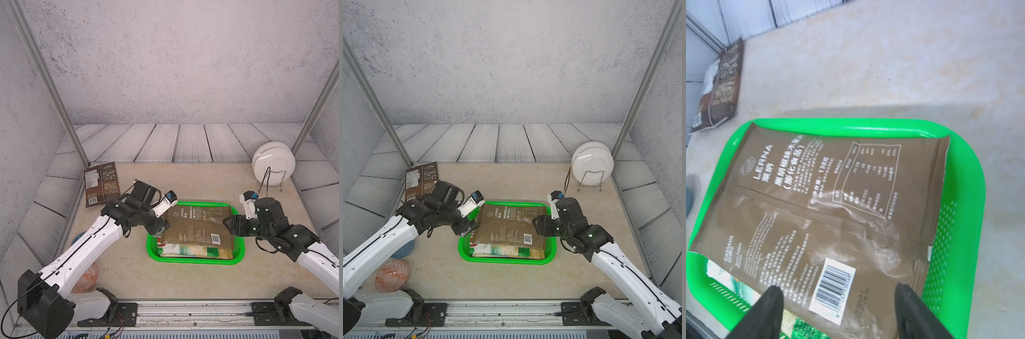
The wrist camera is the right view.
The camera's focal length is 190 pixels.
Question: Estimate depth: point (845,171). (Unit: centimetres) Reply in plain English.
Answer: Point (845,171) has a depth from the camera of 20.2 centimetres.

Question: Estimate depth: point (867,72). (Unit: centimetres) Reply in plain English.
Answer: Point (867,72) has a depth from the camera of 36.5 centimetres.

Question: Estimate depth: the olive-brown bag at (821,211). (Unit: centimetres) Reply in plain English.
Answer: The olive-brown bag at (821,211) has a depth from the camera of 20.0 centimetres.

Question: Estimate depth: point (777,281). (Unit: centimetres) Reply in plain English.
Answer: Point (777,281) has a depth from the camera of 18.8 centimetres.

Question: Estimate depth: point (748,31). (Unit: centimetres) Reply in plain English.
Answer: Point (748,31) has a depth from the camera of 58.3 centimetres.

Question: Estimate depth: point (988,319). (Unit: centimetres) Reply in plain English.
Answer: Point (988,319) has a depth from the camera of 20.8 centimetres.

